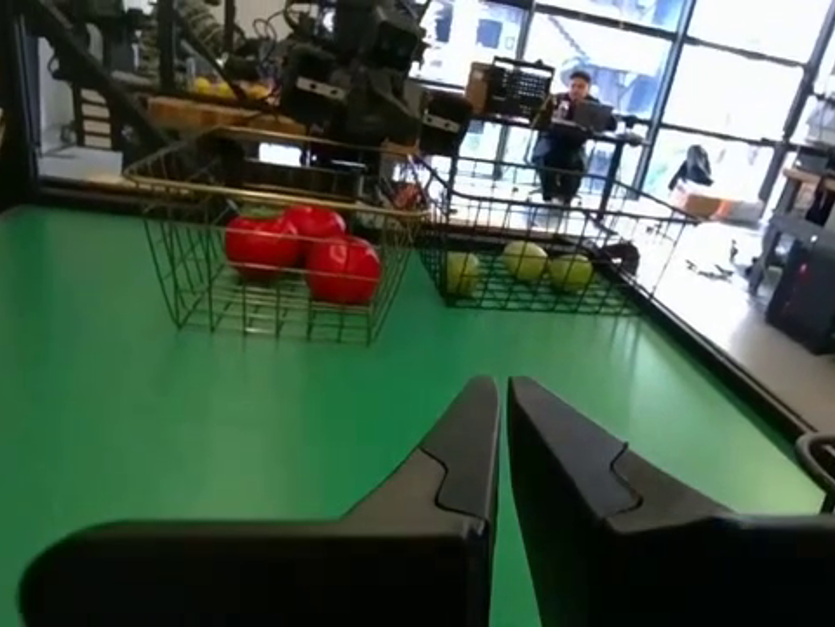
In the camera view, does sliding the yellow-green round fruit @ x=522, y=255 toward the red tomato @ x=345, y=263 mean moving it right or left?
left
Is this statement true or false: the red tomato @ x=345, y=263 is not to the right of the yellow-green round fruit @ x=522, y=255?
true
